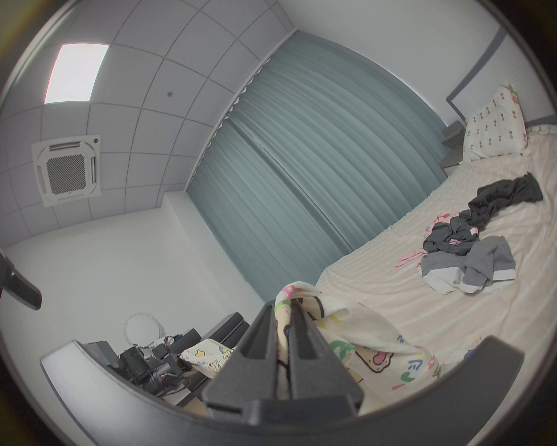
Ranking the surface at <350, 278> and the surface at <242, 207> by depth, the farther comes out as the surface at <242, 207>.
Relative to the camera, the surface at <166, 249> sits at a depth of 215 cm.
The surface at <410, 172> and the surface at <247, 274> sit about 252 cm from each other.
